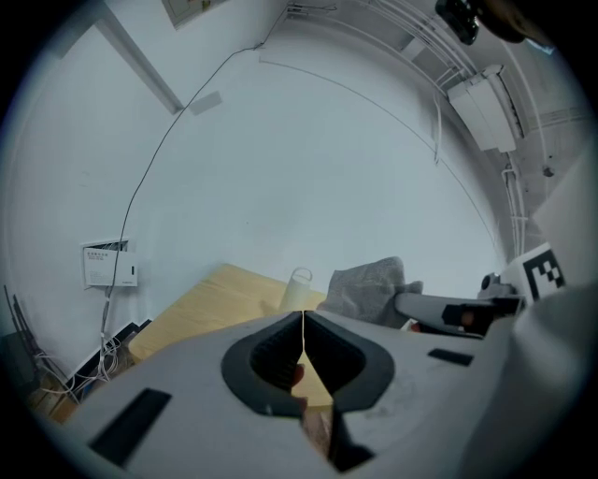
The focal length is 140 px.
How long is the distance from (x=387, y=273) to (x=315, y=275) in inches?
25.62

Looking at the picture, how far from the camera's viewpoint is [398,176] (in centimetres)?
79.9

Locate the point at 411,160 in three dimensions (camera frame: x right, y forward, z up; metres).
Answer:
(0.835, 0.805, 0.594)

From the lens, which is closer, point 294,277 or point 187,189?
point 294,277

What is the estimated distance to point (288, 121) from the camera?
2.207 ft

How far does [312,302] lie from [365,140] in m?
1.009

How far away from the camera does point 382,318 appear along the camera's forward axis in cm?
13.3

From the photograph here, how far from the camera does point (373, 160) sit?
76.4 cm

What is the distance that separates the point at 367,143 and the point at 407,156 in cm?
36.5

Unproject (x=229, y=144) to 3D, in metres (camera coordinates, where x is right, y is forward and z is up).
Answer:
(-0.389, 0.641, 0.526)

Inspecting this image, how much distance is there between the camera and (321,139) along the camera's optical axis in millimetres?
711

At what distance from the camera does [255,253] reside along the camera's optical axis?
72.3 cm

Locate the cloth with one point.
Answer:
[372, 290]

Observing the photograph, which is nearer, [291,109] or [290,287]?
[290,287]

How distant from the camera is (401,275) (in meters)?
0.143

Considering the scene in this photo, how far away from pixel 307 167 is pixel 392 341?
79.7 centimetres

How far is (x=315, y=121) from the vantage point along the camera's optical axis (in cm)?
69.3

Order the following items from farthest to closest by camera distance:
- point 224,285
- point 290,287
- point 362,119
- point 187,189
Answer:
1. point 362,119
2. point 187,189
3. point 224,285
4. point 290,287
